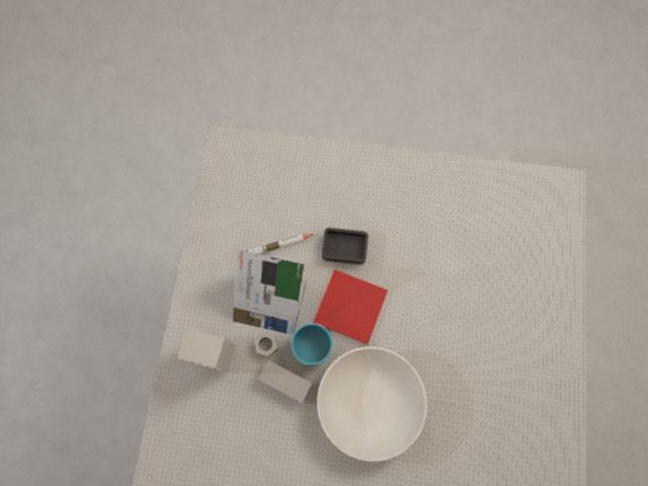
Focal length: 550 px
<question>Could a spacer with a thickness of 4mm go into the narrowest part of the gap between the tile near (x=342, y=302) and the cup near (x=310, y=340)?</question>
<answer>Yes</answer>
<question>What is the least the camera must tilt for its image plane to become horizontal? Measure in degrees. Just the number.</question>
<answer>16</answer>
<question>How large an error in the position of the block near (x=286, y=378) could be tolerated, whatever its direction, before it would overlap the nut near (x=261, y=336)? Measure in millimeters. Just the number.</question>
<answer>7</answer>
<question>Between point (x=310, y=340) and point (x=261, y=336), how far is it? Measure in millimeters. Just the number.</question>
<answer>88</answer>
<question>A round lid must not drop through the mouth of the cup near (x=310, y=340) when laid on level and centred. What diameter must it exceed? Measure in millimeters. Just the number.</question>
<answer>66</answer>
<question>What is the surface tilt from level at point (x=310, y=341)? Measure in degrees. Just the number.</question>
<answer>0</answer>
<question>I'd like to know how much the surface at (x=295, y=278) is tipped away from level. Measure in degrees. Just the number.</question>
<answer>54</answer>
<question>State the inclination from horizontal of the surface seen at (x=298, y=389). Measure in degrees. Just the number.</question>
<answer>0</answer>
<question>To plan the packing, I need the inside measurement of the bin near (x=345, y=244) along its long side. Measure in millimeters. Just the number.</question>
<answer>73</answer>
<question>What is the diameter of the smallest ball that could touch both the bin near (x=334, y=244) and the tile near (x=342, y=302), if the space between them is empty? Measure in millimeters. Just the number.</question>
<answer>16</answer>
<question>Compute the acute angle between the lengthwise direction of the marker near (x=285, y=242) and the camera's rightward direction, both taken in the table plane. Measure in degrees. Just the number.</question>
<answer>18</answer>
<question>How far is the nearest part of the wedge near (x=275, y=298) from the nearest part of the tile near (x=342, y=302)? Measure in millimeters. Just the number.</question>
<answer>30</answer>
